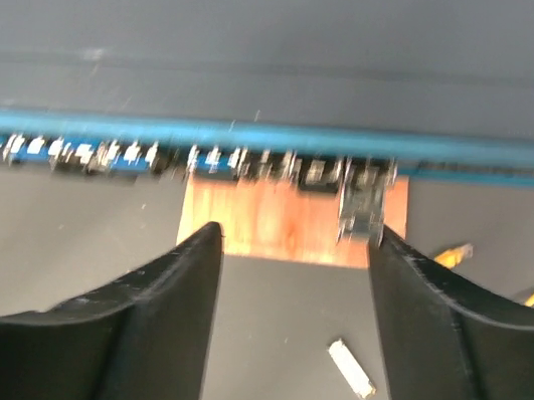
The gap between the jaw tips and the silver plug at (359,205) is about 3.9 centimetres.
